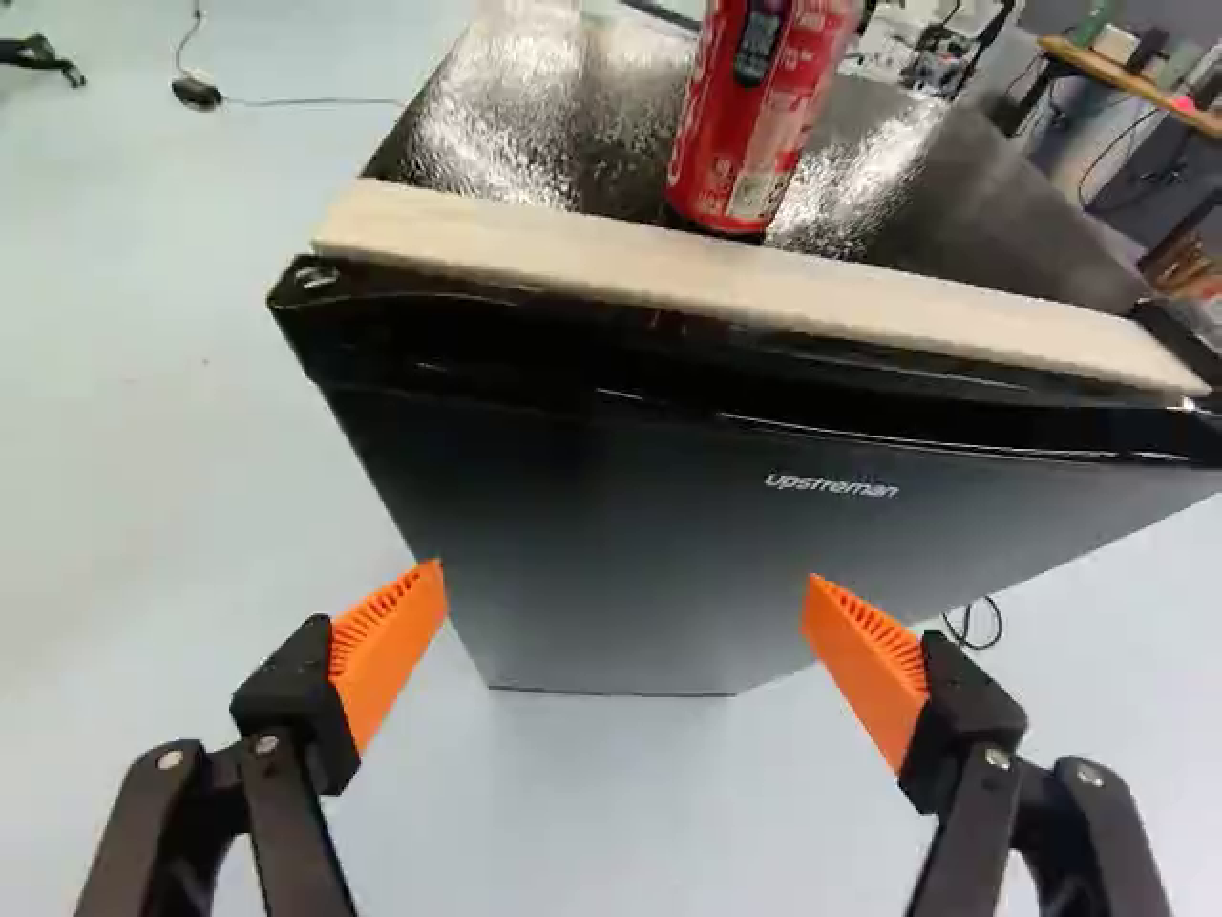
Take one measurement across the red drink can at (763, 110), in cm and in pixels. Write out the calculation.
Physical span ≈ 5.4 cm
Opposite edges: (687, 91), (811, 123)
Apparent span = √((811 − 687)² + (123 − 91)²) = 128 px
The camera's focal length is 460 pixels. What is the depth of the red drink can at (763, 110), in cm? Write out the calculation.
Depth = focal length × physical span / apparent span = 460 × 5.4 / 128 = 19.4 cm
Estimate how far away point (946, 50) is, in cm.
203.3
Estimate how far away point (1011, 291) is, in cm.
25.3
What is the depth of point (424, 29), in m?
2.447
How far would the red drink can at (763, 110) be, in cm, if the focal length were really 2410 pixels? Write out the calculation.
Depth = focal length × physical span / apparent span = 2410 × 5.4 / 128 = 101.7 cm
